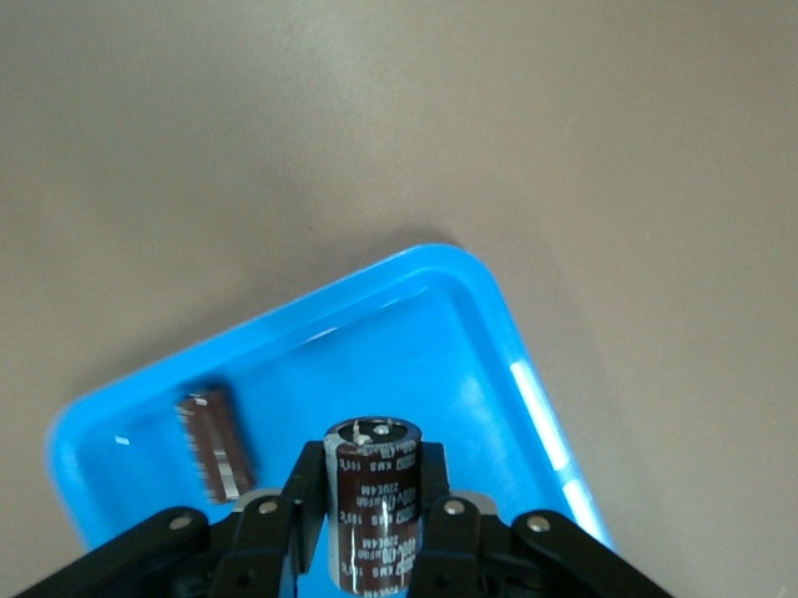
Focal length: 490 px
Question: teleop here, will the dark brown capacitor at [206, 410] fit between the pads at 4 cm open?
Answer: Yes.

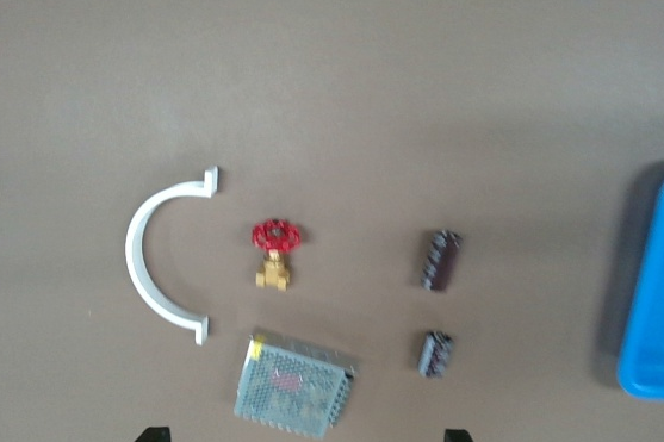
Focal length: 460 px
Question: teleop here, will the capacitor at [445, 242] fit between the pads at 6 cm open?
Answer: Yes.

